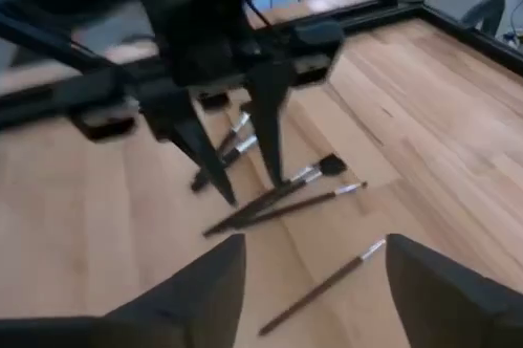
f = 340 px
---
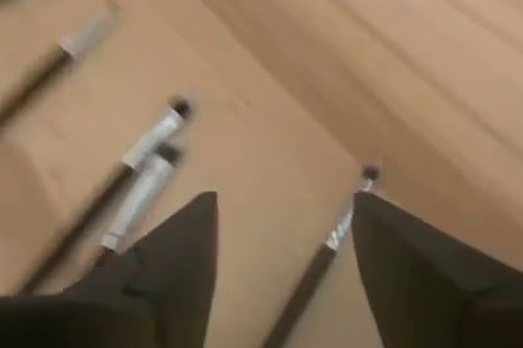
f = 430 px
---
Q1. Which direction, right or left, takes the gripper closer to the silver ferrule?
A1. Left

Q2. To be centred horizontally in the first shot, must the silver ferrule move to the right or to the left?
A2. Left

